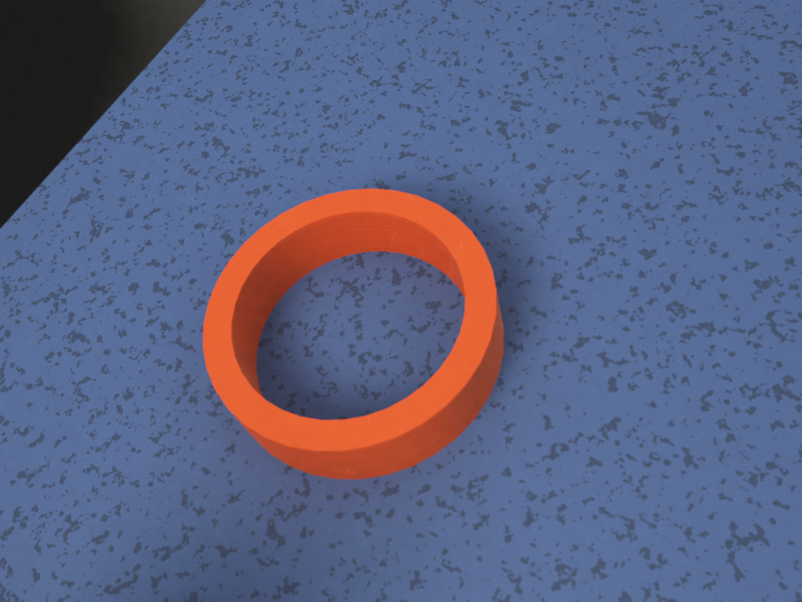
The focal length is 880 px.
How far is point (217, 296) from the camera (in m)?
0.289
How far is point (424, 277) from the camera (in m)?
0.306
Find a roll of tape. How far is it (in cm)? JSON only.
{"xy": [313, 248], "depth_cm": 30.8}
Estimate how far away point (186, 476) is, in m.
0.284
